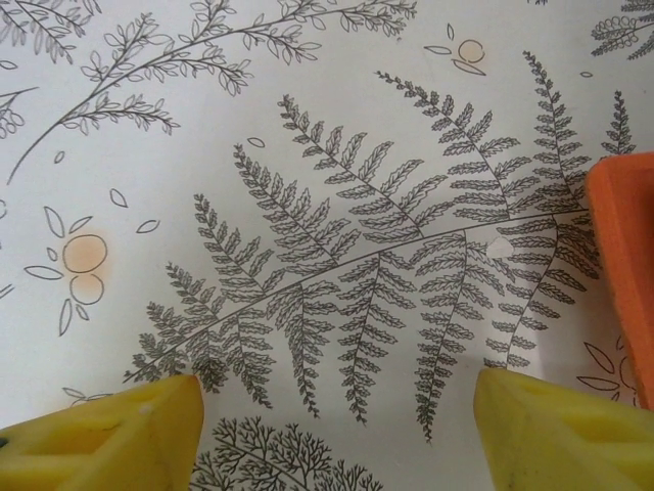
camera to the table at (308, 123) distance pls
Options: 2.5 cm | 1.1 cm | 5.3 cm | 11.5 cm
11.5 cm
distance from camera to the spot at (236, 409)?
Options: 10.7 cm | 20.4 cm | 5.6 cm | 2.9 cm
10.7 cm
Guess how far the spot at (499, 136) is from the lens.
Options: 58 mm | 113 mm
113 mm
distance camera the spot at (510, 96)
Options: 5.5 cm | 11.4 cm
11.4 cm
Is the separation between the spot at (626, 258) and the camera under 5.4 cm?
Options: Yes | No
No
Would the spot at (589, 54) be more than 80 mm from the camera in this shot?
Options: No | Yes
Yes
